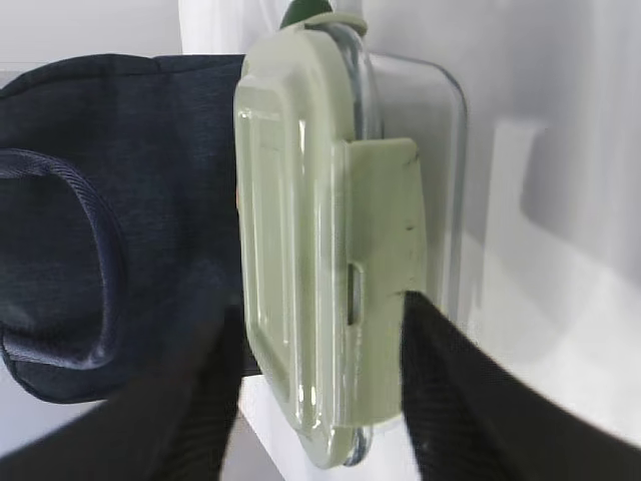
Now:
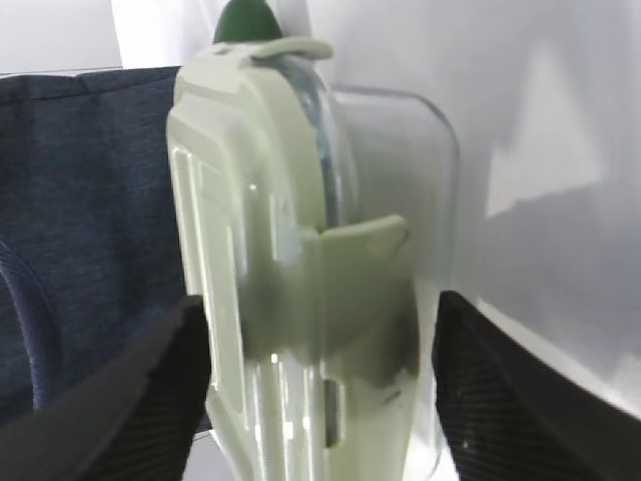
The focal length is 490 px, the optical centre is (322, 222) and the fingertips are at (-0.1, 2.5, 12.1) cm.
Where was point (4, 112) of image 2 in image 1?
[93, 83]
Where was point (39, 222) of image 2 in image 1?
[114, 178]
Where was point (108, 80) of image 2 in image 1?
[178, 63]
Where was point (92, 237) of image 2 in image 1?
[157, 194]
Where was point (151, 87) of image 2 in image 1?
[214, 71]
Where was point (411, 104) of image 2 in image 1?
[429, 70]
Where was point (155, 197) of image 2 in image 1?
[212, 165]
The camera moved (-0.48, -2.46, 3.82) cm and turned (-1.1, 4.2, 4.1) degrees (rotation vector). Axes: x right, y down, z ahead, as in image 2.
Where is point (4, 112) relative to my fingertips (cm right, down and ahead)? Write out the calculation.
In image 1: (93, 83)
Lens distortion: small
Without the rotation = (93, 83) rotated by (1.1, -4.2, -4.1) degrees = (36, 86)
Parallax in x = 36 − 4 = 32 px
Pixels from centre = 36 − 322 = -286 px
Depth = (focal length × move right − pixels from centre × move ahead) / parallax = (490 × (-0.48) − (-286) × 3.82) / 32 = (-235.2 − (-1092.52)) / 32 = 857.32 / 32 = 26.8 cm
Right of the camera ≈ -17.3 cm
Down from the camera ≈ -5.9 cm
Offset = (right, down, depth) − fingertips = (-17.3, -5.9, 26.8) − (-0.1, 2.5, 12.1) = (-17.2, -8.4, 14.7) cm
Between the fingers? no
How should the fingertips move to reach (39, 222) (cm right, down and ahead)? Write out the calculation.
In image 1: (114, 178)
Lens distortion: small
Without the rotation = (114, 178) rotated by (1.1, -4.2, -4.1) degrees = (67, 184)
Parallax in y = 184 − 222 = -38 px
Pixels from centre = 184 − 222 = -38 px
Depth = (focal length × move down − pixels from centre × move ahead) / parallax = (490 × (-2.46) − (-38) × 3.82) / (-38) = (-1205.4 − (-145.16)) / (-38) = -1060.24 / (-38) = 27.9 cm
Right of the camera ≈ -15.9 cm
Down from the camera ≈ 0.0 cm
Offset = (right, down, depth) − fingertips = (-15.9, 0.0, 27.9) − (-0.1, 2.5, 12.1) = (-15.8, -2.5, 15.8) cm
Between the fingers? no
